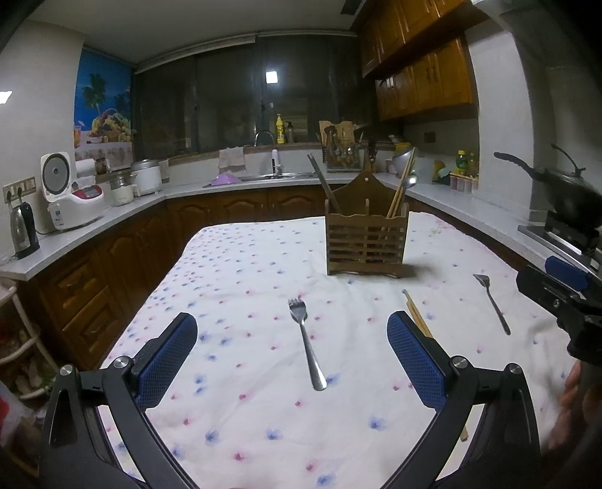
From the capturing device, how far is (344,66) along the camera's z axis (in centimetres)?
163.4

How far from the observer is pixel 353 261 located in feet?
1.341

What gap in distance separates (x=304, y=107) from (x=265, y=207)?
1100mm

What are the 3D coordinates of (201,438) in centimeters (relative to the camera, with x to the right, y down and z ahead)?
(-8.1, 17.6, 14.8)

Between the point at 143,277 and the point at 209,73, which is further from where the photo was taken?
the point at 209,73

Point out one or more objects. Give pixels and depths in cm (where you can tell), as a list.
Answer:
- metal fork (307, 348): 26.2 cm
- rice cooker (68, 196)
- sink (278, 173)
- wok (564, 192)
- wooden utensil holder (366, 240): 38.5 cm
- flowered tablecloth (241, 286): 39.9 cm

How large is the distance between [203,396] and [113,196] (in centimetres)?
154.9

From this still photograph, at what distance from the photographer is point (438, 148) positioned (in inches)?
52.85

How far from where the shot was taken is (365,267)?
1.327 ft

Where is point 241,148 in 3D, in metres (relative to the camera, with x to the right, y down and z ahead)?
(-0.397, -0.810, 1.765)

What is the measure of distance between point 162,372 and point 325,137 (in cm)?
179.8

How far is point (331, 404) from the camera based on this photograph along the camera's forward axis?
187 millimetres

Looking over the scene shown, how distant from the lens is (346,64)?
5.335 ft

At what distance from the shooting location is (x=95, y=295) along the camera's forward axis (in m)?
0.720

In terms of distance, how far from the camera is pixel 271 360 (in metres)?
0.246

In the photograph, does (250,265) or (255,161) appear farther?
(255,161)

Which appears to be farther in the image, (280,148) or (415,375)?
(280,148)

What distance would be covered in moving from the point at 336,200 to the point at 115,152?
2.133 meters
